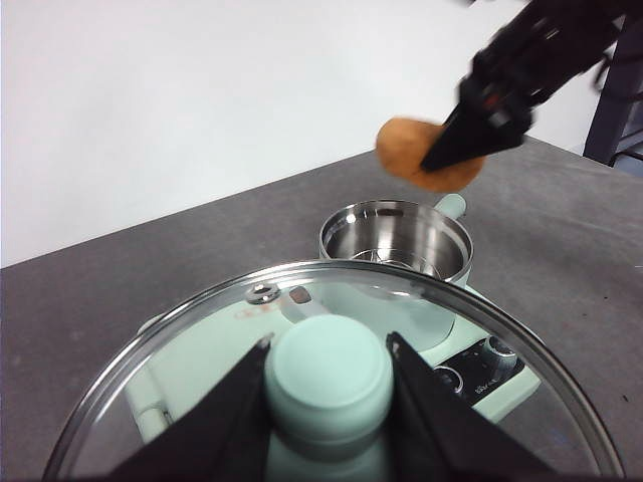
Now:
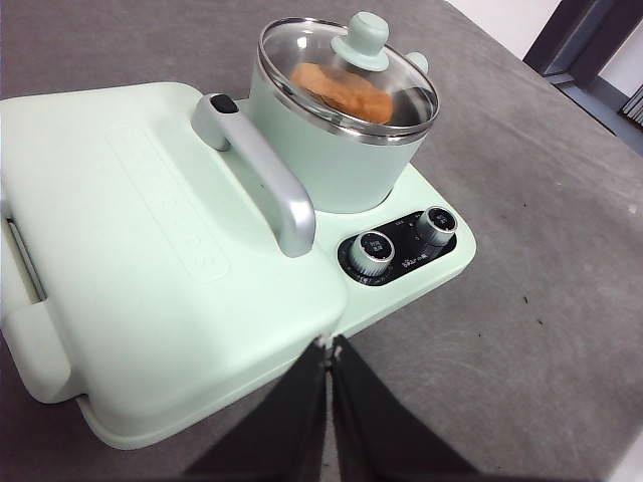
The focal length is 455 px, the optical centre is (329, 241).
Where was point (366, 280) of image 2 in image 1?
hidden
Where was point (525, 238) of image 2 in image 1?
[613, 332]
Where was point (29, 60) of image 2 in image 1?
[162, 273]
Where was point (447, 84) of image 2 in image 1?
[501, 197]
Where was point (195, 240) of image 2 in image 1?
hidden
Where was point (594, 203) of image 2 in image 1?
out of view
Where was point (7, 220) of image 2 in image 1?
[161, 412]
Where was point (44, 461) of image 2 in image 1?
out of view
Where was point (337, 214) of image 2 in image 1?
hidden
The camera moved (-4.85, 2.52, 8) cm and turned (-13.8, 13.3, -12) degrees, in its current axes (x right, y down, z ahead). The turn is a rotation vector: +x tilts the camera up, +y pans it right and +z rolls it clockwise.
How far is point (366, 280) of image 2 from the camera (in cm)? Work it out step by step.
In image 1: hidden, so can't triangulate
Depth ≈ 35.8 cm
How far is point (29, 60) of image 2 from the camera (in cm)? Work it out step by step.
In image 1: (162, 273)
Lens distortion: small
With the camera's turn undone = (162, 273) rotated by (13.8, -13.3, 12) degrees = (32, 106)
Disparity in y = 106 - 60 = 46 px
Pixels from centre = 106 - 241 = -135 px
Depth = (focal length · move down - pixels from centre · move ahead) / disparity = (455 · 2.52 - (-135) · 8) / 46 = (1146.6 - (-1080)) / 46 = 2226.6 / 46 = 48.4 cm
